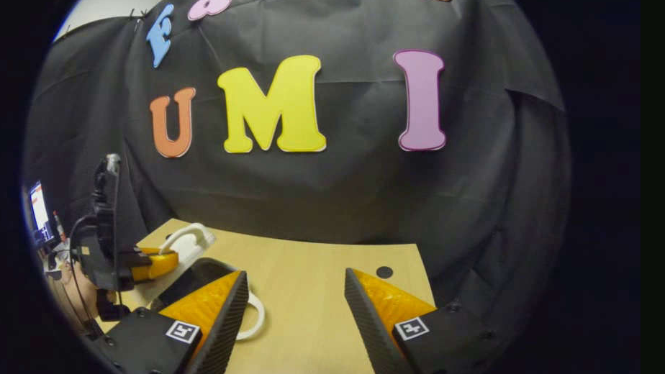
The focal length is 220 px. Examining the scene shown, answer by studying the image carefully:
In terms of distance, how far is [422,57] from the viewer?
481 mm

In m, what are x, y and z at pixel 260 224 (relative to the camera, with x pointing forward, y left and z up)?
(0.753, 0.259, -0.157)

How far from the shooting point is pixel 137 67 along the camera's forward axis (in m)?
0.480

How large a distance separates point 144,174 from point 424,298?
122.1 centimetres

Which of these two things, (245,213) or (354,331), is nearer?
(354,331)

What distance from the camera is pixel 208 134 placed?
615 millimetres

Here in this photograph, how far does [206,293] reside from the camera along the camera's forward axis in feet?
0.316

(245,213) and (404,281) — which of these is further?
(245,213)

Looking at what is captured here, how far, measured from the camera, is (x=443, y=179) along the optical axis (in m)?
0.632

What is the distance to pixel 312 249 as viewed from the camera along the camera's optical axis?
0.710 metres

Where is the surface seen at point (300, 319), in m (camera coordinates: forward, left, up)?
(0.423, 0.060, -0.362)

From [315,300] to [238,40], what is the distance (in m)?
0.897

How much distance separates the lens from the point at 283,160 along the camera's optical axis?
65.1cm

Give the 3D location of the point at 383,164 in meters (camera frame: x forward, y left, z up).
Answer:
(0.634, -0.155, 0.075)

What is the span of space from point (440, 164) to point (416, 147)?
0.106m

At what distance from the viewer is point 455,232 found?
70.2 centimetres

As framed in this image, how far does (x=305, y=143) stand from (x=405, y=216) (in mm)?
419

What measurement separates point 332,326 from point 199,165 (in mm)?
711

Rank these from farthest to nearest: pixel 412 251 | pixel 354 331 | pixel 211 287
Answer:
1. pixel 412 251
2. pixel 354 331
3. pixel 211 287

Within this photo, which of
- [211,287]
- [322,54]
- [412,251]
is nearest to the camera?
[211,287]

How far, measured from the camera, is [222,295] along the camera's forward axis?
99 mm

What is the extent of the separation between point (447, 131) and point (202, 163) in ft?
2.691
